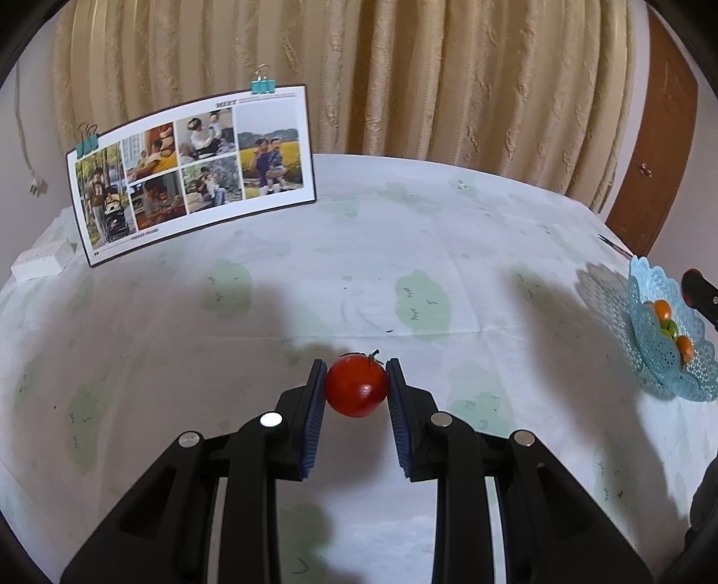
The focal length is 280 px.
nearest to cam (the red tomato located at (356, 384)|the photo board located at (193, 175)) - the red tomato
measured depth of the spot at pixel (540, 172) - 78.3 cm
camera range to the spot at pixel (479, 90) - 61.6 cm
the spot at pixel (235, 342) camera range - 16.8 cm
